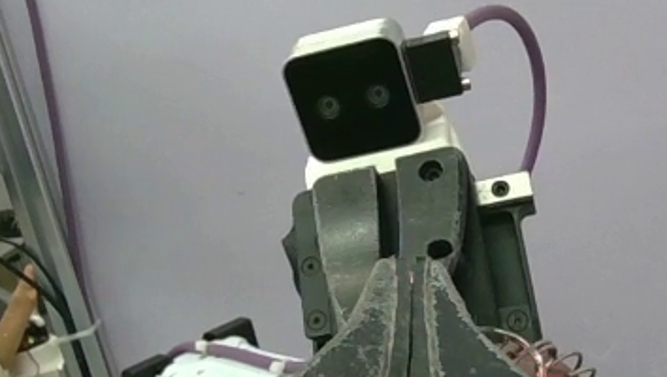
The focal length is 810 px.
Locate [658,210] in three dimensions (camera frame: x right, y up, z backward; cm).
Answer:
(30.0, -2.0, -72.0)

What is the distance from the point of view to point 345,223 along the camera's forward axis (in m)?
0.251

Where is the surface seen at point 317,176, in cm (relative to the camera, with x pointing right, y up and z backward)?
(-0.5, 0.4, -29.5)

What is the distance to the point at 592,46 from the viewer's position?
0.698 m

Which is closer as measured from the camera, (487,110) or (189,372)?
(189,372)

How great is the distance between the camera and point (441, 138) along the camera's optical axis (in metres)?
0.285

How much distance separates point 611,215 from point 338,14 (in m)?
0.306

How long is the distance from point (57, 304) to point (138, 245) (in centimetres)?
8.3

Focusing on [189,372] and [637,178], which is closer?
[189,372]

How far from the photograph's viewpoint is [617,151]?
713 mm

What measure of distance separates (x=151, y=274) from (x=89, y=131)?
0.138m

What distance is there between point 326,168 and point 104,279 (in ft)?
1.685

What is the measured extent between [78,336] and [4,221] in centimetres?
11.9

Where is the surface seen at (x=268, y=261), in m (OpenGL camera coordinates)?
(-0.056, -0.066, -0.749)

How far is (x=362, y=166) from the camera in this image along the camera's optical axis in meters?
0.292

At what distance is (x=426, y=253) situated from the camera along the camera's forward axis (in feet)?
0.765

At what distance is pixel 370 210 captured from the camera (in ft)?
0.826

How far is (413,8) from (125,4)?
0.247 meters

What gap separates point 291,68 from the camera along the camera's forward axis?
283mm

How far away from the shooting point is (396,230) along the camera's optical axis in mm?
252
